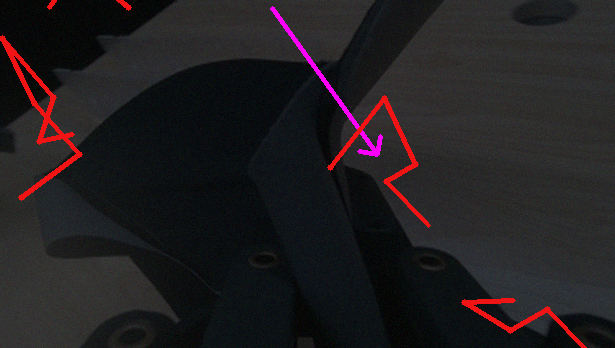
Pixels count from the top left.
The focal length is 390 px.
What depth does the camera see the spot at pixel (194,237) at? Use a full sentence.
The z-distance from the camera to the spot at pixel (194,237) is 6.6 in.
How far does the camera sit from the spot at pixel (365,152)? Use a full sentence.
The distance between the lens and the spot at pixel (365,152) is 11.6 in.
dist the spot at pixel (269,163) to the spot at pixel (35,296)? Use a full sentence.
Between the spot at pixel (269,163) and the spot at pixel (35,296), the distance is 12.1 in.
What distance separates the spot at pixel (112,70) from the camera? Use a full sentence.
From where the picture was taken, the spot at pixel (112,70) is about 20.8 in away.
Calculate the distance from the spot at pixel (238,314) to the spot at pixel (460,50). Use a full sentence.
The vector from the spot at pixel (238,314) to the spot at pixel (460,50) has a length of 14.0 in.
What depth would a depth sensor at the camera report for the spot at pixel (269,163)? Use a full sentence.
Seen from the camera, the spot at pixel (269,163) lies at a depth of 2.5 in.
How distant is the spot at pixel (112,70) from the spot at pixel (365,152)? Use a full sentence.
Measured point to point, the spot at pixel (365,152) and the spot at pixel (112,70) are 16.1 in apart.
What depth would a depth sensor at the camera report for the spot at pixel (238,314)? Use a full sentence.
Looking through the camera, the spot at pixel (238,314) is about 2.4 in away.
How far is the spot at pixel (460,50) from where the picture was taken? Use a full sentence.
In camera coordinates, the spot at pixel (460,50) has a depth of 14.0 in.
